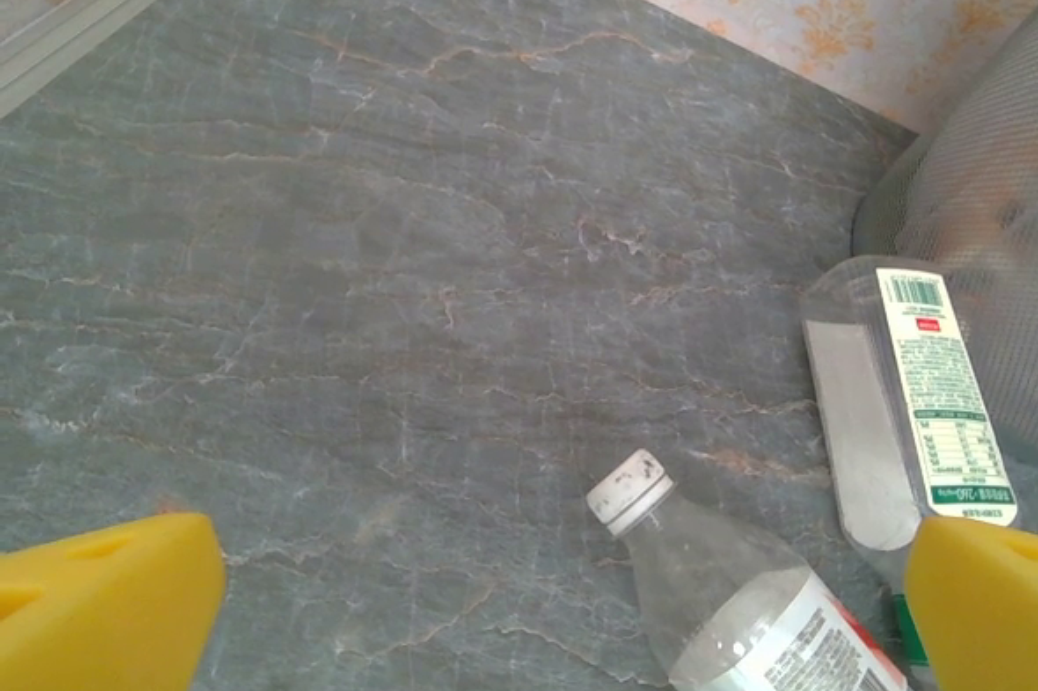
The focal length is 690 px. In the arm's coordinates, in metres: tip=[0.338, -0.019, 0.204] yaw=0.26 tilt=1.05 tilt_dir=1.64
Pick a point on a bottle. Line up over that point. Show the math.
Bottle: at (748, 633)
Going straight down, the gripper lands at: (407, 661)
Gap right in the picture: about 0.106 m
Gap up in the picture: about 0.006 m
Picture right, in the arm's axes = (cos(yaw), sin(yaw)) = (cos(0.26), sin(0.26)) = (0.966, 0.257)
Picture up, in the arm's axes = (-sin(yaw), cos(yaw)) = (-0.257, 0.966)
Move = gap right * picture right + gap up * picture up = 0.106 * (0.966, 0.257) + 0.006 * (-0.257, 0.966) = (0.101, 0.033) m
New position = tip + move = (0.338, -0.019) + (0.101, 0.033) = (0.439, 0.014) m
Distance to move = sqrt(0.101^2 + 0.033^2) = 0.106 m
Lined up before moving (within 0.02 m)? 0.106 >= 0.02, so no
